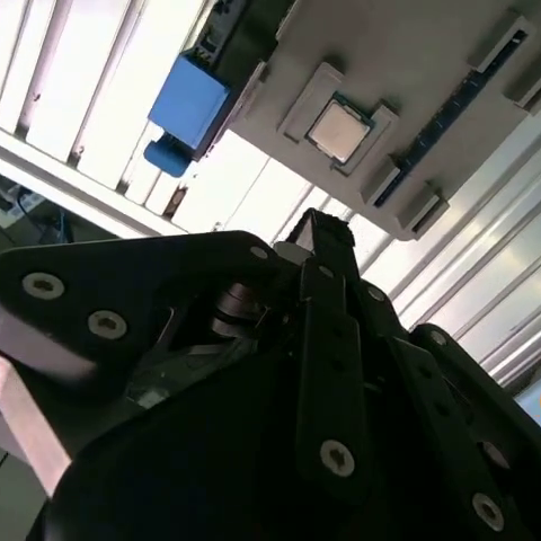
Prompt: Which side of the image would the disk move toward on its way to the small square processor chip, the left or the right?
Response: right

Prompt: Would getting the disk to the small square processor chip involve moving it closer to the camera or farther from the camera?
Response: farther

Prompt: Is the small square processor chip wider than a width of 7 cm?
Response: No.

